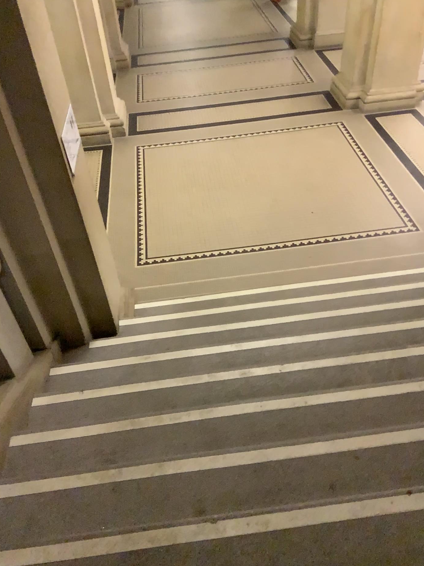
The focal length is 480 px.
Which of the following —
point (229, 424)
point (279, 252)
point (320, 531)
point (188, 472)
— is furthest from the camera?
point (279, 252)

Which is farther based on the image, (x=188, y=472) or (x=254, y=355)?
(x=254, y=355)

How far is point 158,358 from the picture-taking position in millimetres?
2963

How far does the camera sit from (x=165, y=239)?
4.81 meters

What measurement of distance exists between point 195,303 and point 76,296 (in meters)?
1.09

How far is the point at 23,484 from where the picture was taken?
1889 millimetres

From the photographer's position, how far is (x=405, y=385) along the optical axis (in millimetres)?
2335

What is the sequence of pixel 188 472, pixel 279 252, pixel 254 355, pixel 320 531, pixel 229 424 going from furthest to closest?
pixel 279 252 → pixel 254 355 → pixel 229 424 → pixel 188 472 → pixel 320 531

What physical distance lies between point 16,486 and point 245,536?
91 centimetres

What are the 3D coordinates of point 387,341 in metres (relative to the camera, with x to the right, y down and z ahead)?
(1.03, 0.35, 2.84)

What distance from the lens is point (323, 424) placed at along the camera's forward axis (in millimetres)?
2151

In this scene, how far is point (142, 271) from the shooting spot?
4516mm

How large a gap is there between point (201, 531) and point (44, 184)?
1895 millimetres

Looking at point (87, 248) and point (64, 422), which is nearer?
point (64, 422)

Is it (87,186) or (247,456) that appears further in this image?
(87,186)

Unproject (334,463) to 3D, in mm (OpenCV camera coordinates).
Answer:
(475, 698, 1888)

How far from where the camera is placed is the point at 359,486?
1.78 meters

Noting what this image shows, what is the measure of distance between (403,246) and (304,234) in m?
0.90

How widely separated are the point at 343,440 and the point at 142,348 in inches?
60.0

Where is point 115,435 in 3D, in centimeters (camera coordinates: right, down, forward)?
(-44, 69, 219)

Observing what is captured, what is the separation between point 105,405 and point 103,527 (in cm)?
74

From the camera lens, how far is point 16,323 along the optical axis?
2670 millimetres

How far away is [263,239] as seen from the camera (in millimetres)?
4706
